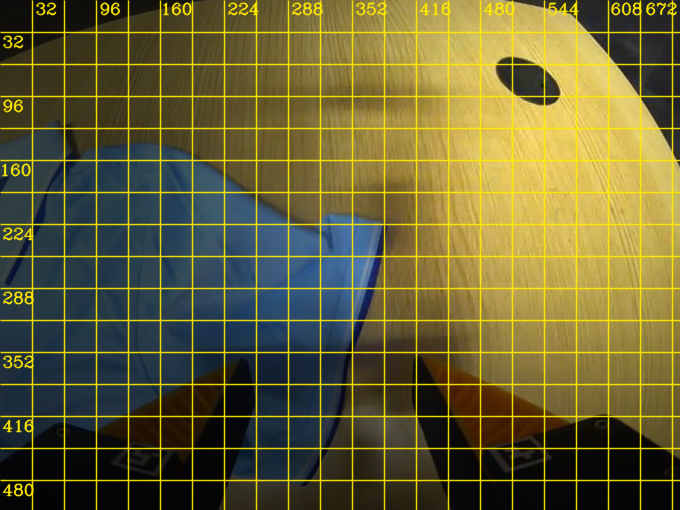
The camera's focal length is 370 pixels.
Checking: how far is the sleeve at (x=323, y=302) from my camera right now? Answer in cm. Approximately 16 centimetres.
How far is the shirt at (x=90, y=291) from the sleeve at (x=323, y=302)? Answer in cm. Approximately 13 centimetres.
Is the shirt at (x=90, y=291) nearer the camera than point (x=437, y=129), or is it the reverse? The shirt at (x=90, y=291).
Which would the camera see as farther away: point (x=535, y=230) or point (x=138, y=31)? Point (x=138, y=31).
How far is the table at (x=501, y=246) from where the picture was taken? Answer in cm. Approximately 17 centimetres.
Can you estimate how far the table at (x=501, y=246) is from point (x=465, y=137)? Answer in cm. Approximately 8 centimetres.
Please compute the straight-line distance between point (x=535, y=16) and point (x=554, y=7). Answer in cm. Approximately 4 centimetres.
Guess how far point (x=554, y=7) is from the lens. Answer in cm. Approximately 23 centimetres.
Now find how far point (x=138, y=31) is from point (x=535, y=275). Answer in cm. Approximately 36 centimetres.
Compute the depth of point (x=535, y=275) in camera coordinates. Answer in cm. Approximately 17 centimetres.
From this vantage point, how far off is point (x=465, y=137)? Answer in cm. Approximately 19 centimetres.
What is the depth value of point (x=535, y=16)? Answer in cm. Approximately 23 centimetres.
